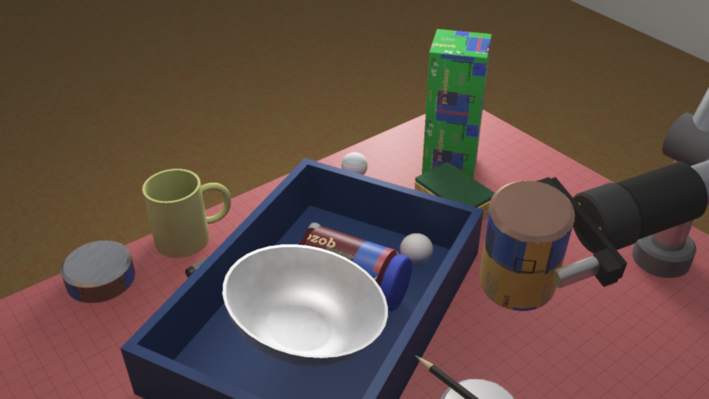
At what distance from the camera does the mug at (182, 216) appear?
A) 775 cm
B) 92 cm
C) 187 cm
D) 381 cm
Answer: B
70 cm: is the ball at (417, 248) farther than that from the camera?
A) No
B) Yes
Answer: B
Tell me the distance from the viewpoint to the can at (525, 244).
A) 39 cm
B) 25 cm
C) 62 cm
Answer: C
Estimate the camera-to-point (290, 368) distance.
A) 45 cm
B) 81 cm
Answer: B
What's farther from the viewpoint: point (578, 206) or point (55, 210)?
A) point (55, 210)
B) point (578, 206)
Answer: A
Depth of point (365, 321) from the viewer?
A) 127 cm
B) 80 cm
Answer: B
